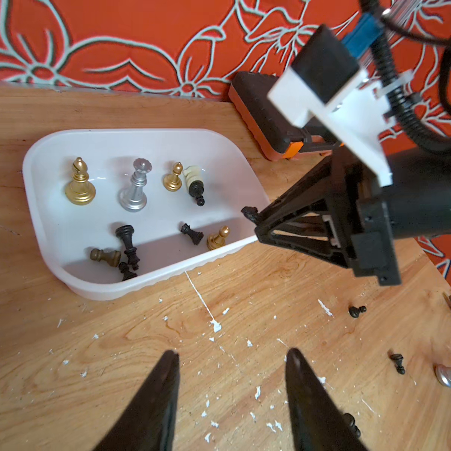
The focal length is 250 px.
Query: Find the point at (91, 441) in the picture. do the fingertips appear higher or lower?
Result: higher
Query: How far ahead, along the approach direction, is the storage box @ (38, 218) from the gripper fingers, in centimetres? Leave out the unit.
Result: 12
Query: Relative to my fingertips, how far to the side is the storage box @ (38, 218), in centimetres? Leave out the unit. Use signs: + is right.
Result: -15
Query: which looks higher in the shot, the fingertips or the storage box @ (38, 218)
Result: the storage box @ (38, 218)
